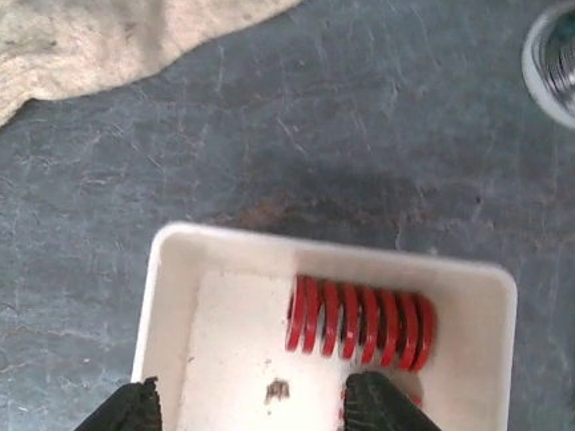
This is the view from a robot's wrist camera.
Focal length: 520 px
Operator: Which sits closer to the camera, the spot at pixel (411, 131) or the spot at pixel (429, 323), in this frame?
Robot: spot at pixel (429, 323)
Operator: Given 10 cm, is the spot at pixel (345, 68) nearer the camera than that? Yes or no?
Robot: No.
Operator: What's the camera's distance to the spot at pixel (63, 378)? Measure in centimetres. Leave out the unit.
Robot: 20.6
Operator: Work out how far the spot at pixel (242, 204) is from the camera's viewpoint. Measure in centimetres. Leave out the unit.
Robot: 22.4
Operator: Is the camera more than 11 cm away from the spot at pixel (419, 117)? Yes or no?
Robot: Yes.
